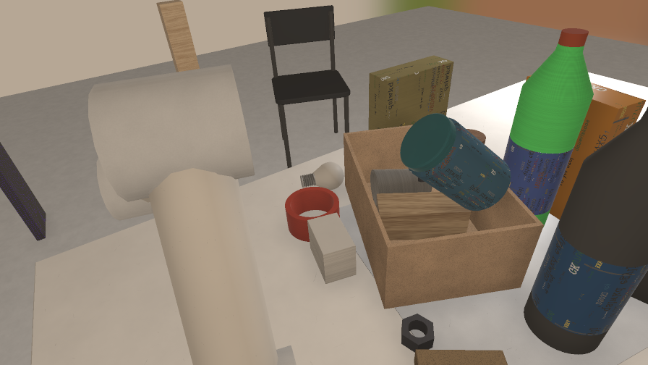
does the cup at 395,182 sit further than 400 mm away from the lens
Yes
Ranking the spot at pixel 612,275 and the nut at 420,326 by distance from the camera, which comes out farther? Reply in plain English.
I'd go with the nut at 420,326.
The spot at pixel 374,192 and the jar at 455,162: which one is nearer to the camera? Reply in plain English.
Looks like the jar at 455,162.
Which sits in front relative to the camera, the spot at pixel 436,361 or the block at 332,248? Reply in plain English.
the spot at pixel 436,361
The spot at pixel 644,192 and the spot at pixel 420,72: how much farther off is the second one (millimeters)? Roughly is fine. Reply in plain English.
I'd say 368 mm.
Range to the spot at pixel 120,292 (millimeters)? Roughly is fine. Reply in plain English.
About 574 mm.
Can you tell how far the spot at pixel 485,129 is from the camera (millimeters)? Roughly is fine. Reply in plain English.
Roughly 923 mm from the viewpoint.
